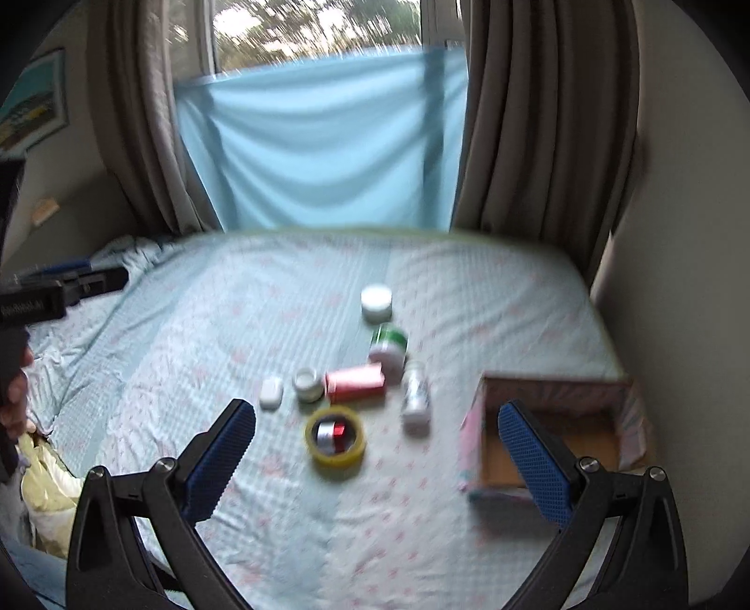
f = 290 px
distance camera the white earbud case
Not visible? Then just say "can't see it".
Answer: 50.7 centimetres.
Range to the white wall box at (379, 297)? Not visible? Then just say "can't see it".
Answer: can't see it
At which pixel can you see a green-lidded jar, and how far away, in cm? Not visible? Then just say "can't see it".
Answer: (388, 344), 51.9 centimetres
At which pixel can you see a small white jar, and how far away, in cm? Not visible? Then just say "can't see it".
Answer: (309, 384), 48.8 centimetres
